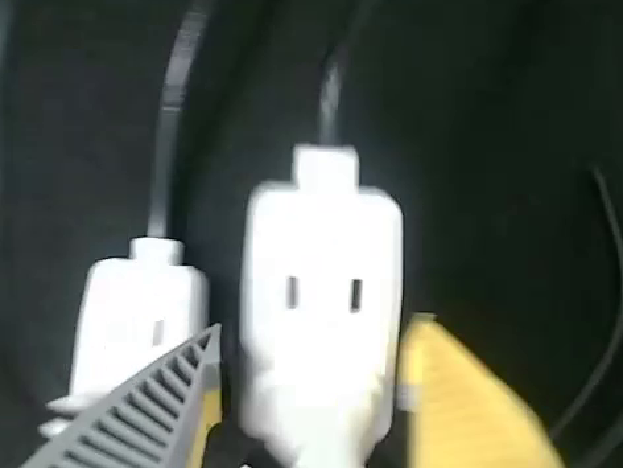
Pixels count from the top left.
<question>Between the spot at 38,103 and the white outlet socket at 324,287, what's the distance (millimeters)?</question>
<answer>about 104 mm</answer>
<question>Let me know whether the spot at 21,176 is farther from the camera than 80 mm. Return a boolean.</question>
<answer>true</answer>
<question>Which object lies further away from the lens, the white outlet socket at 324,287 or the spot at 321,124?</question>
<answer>the spot at 321,124</answer>
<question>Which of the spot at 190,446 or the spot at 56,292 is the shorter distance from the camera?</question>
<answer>the spot at 190,446</answer>
